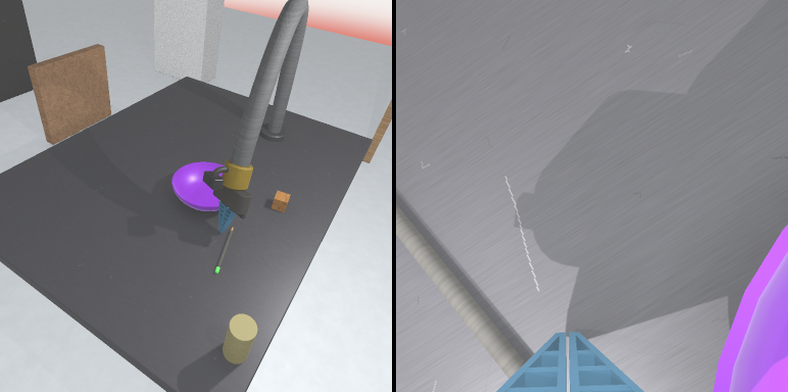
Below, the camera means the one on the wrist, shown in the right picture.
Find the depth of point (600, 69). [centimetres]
14.7 cm
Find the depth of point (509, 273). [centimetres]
13.5 cm
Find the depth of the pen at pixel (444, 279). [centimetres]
13.1 cm
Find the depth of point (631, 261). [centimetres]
12.8 cm
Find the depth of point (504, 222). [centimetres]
14.0 cm
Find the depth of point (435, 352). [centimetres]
13.3 cm
